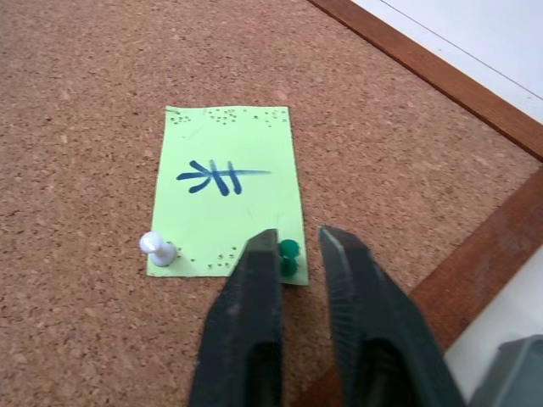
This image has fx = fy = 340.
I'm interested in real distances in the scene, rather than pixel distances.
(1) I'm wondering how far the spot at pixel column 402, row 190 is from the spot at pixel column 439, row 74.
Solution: 73 mm
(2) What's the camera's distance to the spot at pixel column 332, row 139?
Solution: 138 mm
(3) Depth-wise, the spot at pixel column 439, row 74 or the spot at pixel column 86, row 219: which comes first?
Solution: The spot at pixel column 86, row 219
